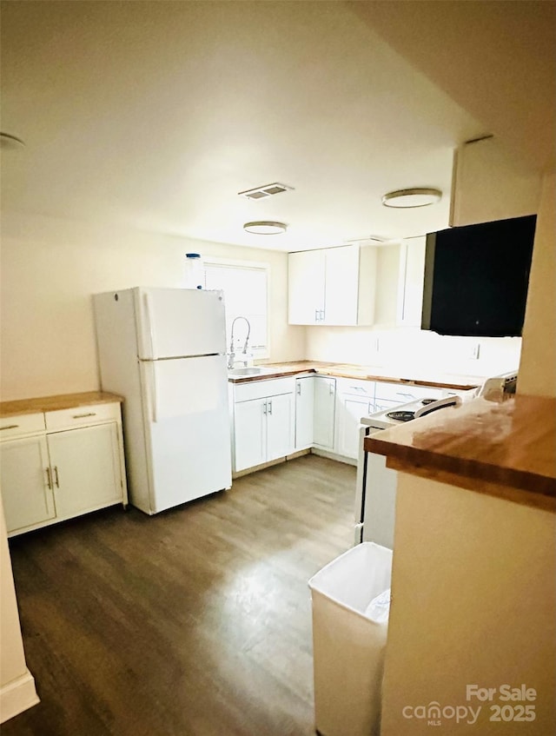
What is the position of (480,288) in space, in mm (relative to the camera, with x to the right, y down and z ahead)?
(892, -348, 1663)

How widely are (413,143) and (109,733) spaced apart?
8.30 feet

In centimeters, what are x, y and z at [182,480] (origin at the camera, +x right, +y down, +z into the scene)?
(-73, 86, 289)

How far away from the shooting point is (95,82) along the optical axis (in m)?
1.19

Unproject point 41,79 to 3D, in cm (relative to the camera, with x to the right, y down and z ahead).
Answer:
(-74, -90, 118)

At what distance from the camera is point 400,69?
1.11 meters

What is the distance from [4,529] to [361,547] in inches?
51.5

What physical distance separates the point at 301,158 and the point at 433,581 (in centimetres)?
172

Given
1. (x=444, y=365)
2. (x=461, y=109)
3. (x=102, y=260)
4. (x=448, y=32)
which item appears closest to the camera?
(x=448, y=32)

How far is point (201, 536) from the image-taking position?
2.57 meters

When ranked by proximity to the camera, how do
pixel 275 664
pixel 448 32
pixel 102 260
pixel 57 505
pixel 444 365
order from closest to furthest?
pixel 448 32, pixel 275 664, pixel 57 505, pixel 102 260, pixel 444 365

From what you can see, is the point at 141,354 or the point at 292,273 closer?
the point at 141,354

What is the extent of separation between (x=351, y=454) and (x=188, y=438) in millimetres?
1675

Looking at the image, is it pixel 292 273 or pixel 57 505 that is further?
pixel 292 273

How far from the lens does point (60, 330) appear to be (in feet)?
9.63

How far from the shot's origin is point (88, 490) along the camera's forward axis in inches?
107

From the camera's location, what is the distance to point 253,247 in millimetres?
4086

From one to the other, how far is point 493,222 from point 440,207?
43.9 inches

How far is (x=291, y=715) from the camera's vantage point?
1383 millimetres

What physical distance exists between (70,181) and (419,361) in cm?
327

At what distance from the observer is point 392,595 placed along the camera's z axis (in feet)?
2.90

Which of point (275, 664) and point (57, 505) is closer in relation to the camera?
point (275, 664)

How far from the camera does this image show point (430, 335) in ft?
12.2
